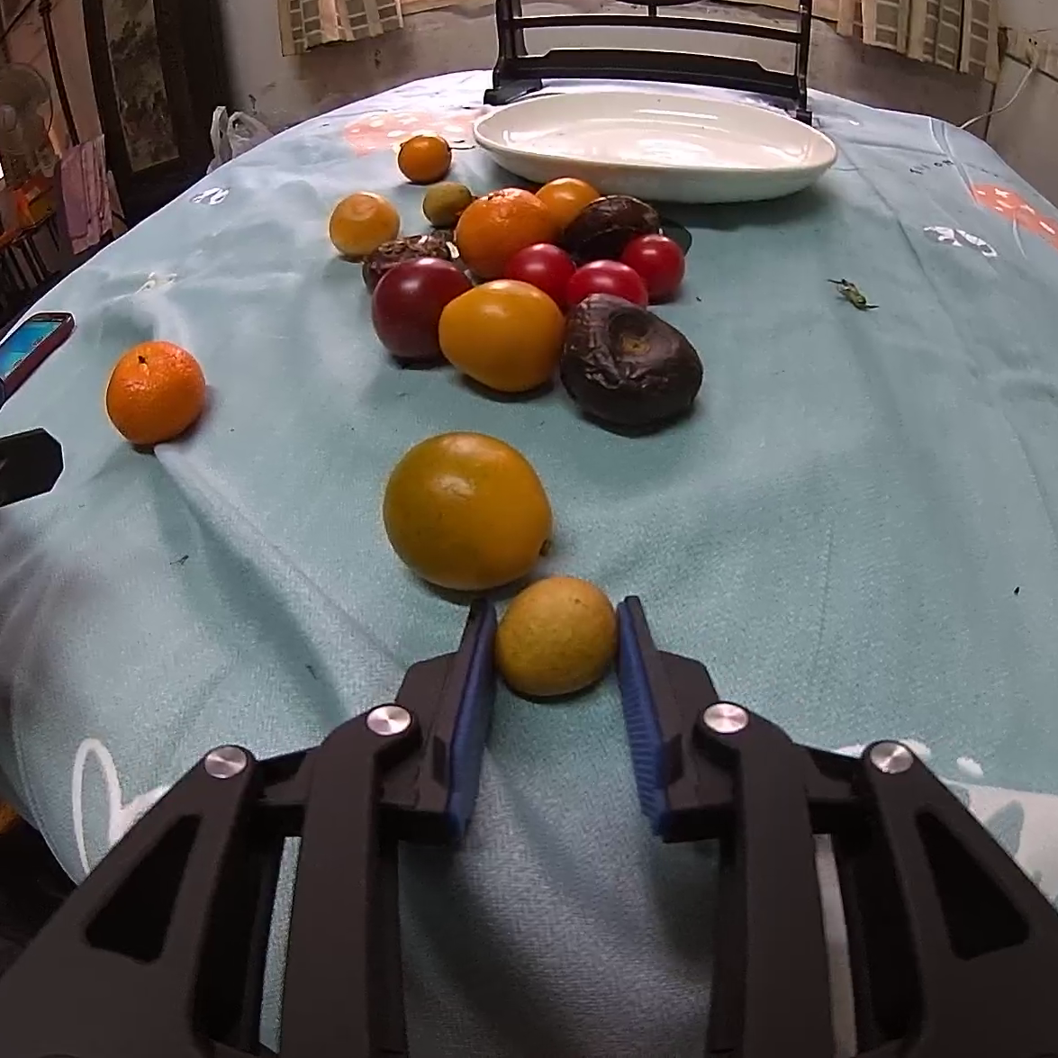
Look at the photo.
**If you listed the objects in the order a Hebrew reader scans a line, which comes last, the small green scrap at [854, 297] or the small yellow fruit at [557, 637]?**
The small yellow fruit.

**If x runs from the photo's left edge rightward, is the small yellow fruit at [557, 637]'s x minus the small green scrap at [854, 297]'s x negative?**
Yes.

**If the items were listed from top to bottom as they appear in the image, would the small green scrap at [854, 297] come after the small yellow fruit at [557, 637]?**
No.

